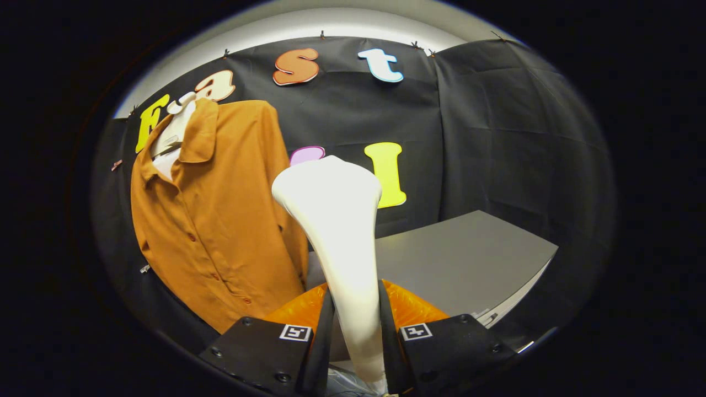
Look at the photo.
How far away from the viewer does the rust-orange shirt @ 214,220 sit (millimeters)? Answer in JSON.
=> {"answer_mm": 226}
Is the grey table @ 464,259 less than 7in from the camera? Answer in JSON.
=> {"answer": false}
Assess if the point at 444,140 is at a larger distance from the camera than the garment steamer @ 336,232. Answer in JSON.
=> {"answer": true}
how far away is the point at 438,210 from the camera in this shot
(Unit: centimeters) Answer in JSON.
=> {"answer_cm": 95.2}
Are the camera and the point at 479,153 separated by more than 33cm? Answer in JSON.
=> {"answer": true}
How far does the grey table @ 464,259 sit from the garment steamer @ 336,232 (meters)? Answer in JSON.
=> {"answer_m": 0.291}
